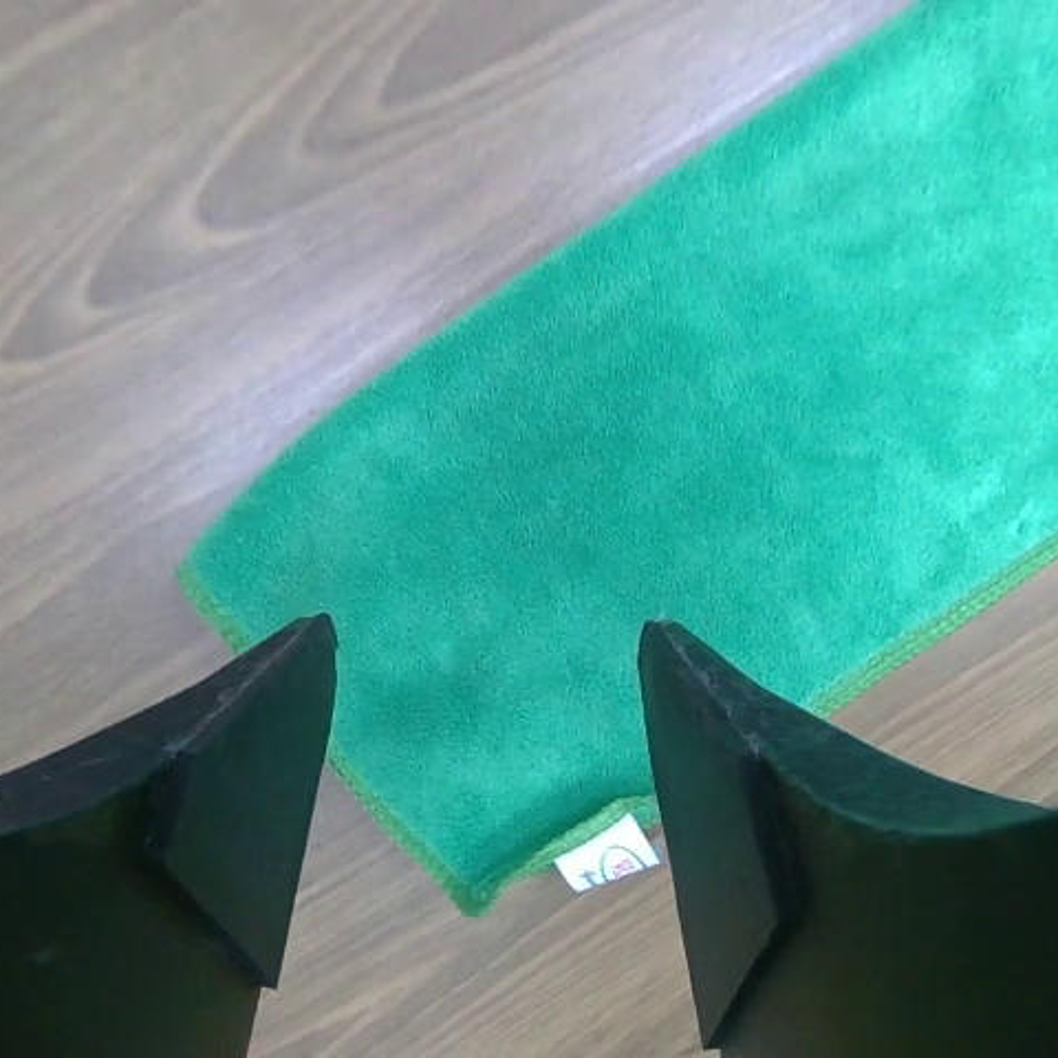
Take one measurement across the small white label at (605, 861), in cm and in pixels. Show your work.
Actual span ~ 2.6 cm
Edges: (568, 884), (644, 838)
Span in pixels = sqrt((644 - 568)**2 + (884 - 838)**2) = 89 px
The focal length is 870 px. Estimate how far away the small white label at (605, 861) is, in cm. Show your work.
Distance = focal length * actual span / span in pixels = 870 * 2.6 / 89 = 25.4 cm
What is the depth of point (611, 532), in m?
0.238
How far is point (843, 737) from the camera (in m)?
0.092
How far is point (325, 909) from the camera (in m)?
0.256
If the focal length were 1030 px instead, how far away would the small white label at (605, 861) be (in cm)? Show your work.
Distance = focal length * actual span / span in pixels = 1030 * 2.6 / 89 = 30.1 cm
